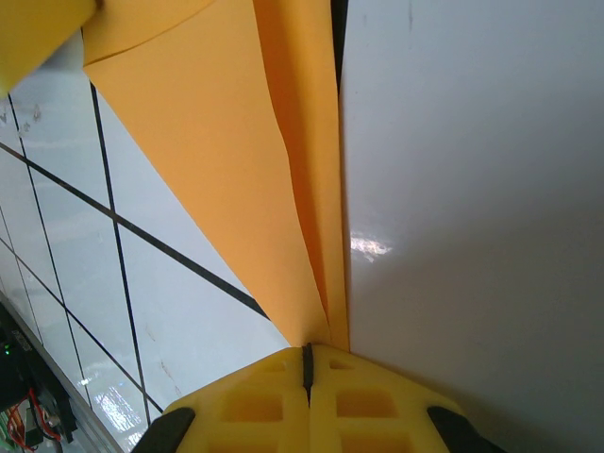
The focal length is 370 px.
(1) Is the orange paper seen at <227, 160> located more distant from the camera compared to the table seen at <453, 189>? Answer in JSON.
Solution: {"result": true}
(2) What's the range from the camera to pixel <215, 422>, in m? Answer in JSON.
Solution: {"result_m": 0.061}
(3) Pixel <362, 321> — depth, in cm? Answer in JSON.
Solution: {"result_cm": 8.0}
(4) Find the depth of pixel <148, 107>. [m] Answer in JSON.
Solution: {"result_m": 0.106}
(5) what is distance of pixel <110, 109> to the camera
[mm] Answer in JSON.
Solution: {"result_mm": 124}
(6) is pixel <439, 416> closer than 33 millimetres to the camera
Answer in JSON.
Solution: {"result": false}
